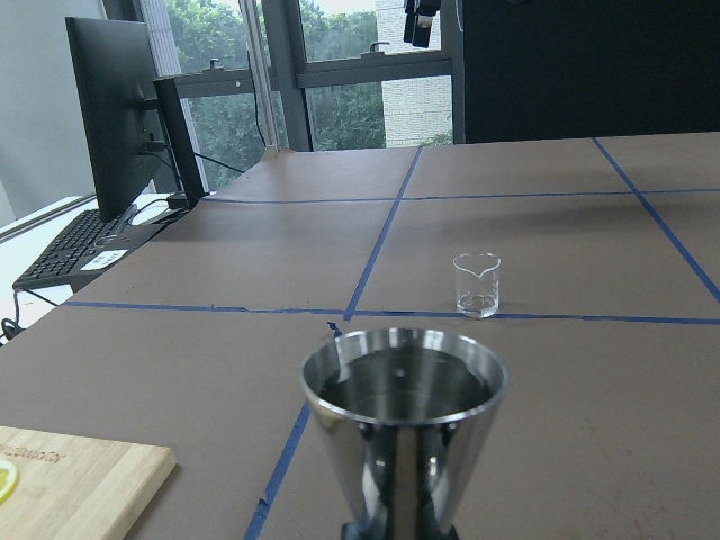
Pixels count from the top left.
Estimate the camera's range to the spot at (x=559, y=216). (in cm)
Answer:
80.6 cm
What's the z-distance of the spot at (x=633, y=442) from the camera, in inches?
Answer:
15.5 in
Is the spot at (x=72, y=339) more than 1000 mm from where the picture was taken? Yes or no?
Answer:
No
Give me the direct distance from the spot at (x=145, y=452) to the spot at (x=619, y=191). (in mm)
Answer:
815 mm
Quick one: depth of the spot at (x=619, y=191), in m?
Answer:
0.881 m
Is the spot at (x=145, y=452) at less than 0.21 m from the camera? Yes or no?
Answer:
No
